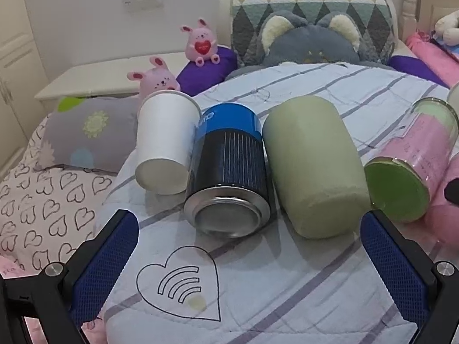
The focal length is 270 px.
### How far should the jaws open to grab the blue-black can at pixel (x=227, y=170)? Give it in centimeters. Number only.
6.1

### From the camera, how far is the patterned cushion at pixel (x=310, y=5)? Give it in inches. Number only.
36.9

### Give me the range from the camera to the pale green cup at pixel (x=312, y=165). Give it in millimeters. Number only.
181

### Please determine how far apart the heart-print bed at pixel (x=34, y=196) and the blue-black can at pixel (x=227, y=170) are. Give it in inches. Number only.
40.5

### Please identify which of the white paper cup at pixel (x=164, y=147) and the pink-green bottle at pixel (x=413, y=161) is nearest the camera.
pink-green bottle

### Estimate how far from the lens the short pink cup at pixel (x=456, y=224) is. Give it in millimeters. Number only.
148

